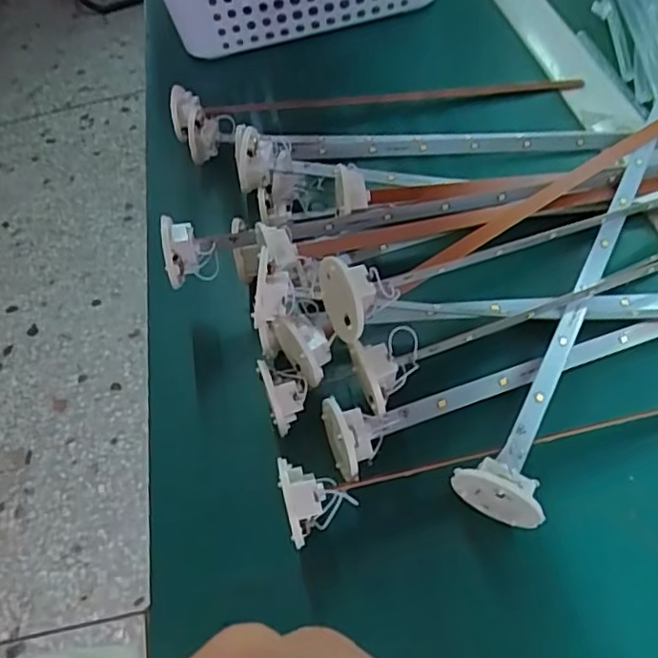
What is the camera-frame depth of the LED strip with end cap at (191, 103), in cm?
44.5
